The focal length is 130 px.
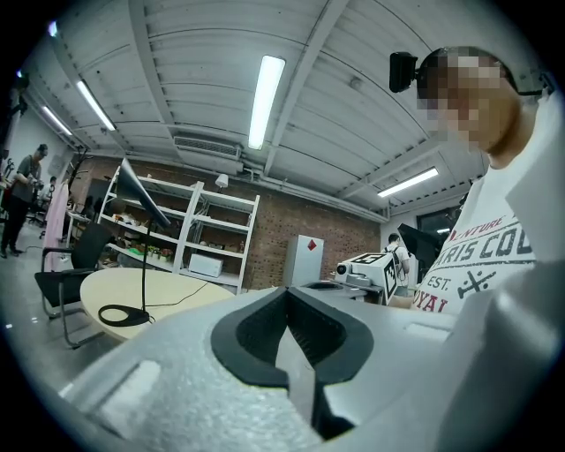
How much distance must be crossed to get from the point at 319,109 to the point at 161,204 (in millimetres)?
3111

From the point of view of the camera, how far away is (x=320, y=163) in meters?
2.230

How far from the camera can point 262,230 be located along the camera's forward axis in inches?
101.14

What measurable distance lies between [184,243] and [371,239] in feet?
13.558

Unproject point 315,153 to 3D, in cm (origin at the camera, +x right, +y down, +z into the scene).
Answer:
(53.1, -114.3, 200.9)

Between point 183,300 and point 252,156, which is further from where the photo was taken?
point 252,156

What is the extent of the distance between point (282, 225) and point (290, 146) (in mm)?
1470

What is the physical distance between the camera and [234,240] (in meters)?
2.318

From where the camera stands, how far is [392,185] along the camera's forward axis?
6.089ft

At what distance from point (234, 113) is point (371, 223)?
13.155 ft

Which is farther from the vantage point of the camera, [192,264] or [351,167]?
[351,167]

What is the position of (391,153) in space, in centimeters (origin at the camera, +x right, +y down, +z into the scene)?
(163.9, -105.7, 155.4)

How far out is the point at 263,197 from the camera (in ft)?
8.893

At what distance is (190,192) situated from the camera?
191.5cm

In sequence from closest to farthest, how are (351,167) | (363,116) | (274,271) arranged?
(363,116), (351,167), (274,271)

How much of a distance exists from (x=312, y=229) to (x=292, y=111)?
7.167 feet

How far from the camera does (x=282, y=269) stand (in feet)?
8.245

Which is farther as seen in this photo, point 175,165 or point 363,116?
point 175,165

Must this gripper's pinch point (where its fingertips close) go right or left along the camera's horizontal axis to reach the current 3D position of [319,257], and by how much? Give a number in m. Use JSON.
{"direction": "right", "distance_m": 0.590}

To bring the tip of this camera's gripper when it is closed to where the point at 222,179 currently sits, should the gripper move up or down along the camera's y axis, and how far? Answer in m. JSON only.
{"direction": "up", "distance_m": 0.737}

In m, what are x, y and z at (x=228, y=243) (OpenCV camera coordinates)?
(-0.986, 0.366, 2.283)

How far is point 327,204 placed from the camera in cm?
297.7

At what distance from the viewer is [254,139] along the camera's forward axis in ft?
4.905

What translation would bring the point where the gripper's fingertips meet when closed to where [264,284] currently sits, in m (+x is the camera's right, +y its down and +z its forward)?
(-0.360, 1.114, 2.259)

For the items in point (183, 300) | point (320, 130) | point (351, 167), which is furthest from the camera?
point (351, 167)

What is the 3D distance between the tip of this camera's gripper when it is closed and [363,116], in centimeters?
195.5

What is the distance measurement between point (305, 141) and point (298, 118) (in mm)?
403
